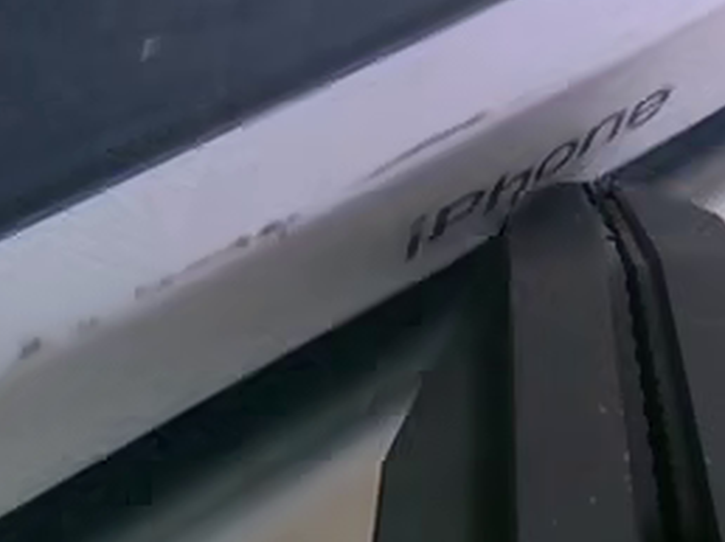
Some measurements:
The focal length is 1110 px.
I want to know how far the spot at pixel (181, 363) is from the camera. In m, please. 0.087
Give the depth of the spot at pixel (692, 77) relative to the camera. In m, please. 0.101
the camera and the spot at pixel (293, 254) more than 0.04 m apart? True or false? true
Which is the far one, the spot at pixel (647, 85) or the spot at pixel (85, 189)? spot at pixel (647, 85)
